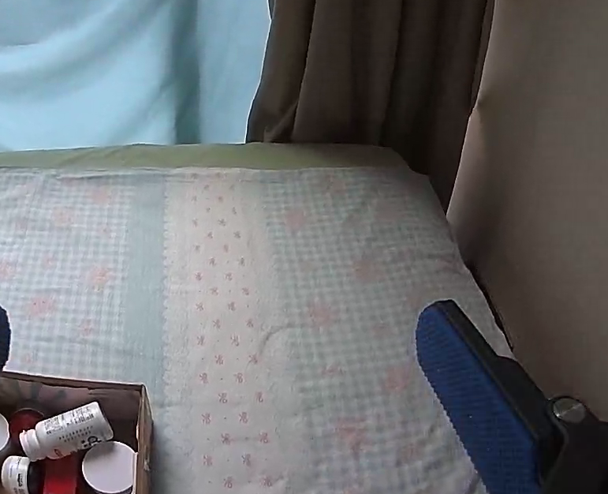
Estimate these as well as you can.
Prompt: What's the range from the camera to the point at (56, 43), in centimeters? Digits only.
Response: 94.1

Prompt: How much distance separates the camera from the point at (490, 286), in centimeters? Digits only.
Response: 101.8

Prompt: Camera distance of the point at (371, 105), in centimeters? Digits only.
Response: 103.0

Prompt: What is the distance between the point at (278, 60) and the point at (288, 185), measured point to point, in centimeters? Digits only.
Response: 25.3

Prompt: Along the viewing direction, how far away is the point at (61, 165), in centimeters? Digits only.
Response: 89.7

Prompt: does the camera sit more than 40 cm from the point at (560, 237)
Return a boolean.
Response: True

